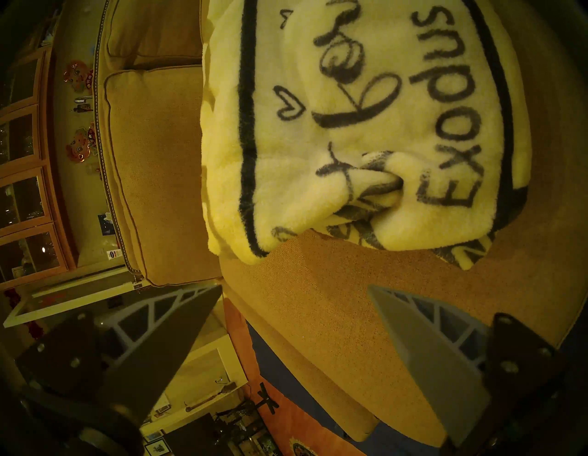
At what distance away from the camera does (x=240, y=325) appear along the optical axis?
108.74 inches

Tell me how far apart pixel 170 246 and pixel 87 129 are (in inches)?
69.22

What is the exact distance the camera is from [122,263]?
1.876 m

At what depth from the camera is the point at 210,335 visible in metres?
3.059

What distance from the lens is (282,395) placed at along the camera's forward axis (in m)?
2.312

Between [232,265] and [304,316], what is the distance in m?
0.257

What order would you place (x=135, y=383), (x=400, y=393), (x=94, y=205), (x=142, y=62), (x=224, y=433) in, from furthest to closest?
1. (x=224, y=433)
2. (x=94, y=205)
3. (x=142, y=62)
4. (x=400, y=393)
5. (x=135, y=383)

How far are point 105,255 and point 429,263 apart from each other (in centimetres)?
247.5

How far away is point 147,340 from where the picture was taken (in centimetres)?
6.3

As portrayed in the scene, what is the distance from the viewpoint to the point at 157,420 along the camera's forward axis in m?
2.327

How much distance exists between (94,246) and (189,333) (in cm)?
240.6

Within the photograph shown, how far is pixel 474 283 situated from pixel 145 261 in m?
0.776

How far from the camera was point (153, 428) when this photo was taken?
7.317 ft

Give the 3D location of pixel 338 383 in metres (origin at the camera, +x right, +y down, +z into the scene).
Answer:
(0.077, 0.266, 0.358)

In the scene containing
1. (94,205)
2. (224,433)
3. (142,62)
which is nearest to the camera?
(142,62)

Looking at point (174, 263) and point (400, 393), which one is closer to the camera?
point (400, 393)

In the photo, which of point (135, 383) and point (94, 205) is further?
point (94, 205)

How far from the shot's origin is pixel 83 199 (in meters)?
1.594

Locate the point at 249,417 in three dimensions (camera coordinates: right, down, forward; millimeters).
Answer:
(-696, 2972, 3130)

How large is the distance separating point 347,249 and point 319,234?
4.4 centimetres

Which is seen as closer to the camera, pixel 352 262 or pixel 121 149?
pixel 352 262

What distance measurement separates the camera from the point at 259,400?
294.9cm

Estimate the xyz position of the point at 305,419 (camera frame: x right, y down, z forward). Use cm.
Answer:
(12.1, 196.0, 205.4)
